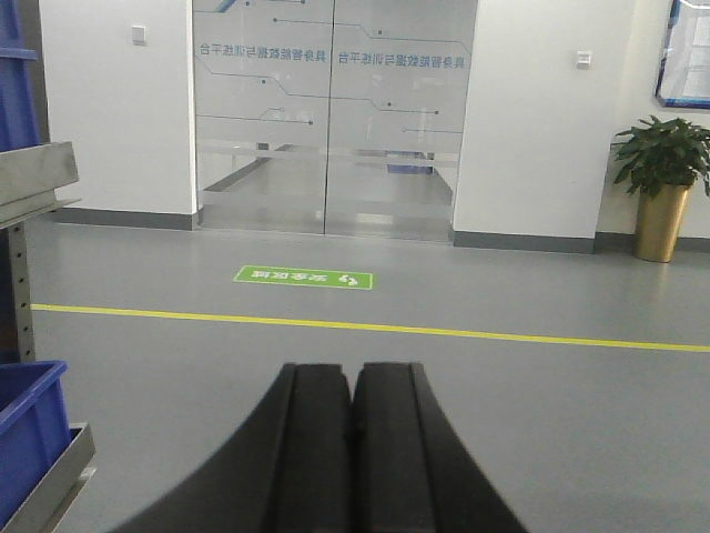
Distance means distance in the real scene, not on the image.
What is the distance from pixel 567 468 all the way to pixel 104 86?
3.444 m

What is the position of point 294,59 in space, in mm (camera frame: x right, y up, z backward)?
(-333, 1193, -3563)

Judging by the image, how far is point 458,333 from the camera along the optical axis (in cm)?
238.0

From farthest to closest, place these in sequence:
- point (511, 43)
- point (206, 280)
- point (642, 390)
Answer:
1. point (511, 43)
2. point (206, 280)
3. point (642, 390)

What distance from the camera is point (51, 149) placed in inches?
34.30

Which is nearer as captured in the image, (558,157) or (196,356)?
(196,356)

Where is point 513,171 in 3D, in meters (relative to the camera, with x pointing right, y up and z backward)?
(1.107, 0.469, -3.623)

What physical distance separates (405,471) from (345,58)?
12.020ft

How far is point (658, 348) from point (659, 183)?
5.029 ft

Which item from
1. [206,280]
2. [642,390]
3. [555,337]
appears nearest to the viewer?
[642,390]

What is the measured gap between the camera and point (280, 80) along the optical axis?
3.602 m

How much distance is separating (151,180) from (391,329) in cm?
218.6

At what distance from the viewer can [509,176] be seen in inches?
142.92

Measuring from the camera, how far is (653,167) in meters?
3.433

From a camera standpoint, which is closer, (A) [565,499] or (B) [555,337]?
(A) [565,499]

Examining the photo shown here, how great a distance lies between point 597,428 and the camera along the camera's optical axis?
1753 mm

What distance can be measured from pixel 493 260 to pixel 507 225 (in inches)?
14.23

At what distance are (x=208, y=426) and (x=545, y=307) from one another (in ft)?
5.909

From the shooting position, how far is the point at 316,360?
209.7cm

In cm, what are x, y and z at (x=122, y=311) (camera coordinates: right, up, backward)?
(-99.2, -30.7, -243.4)

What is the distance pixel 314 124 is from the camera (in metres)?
3.658

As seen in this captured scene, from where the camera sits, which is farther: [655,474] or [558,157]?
[558,157]

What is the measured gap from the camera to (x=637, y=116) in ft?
12.178
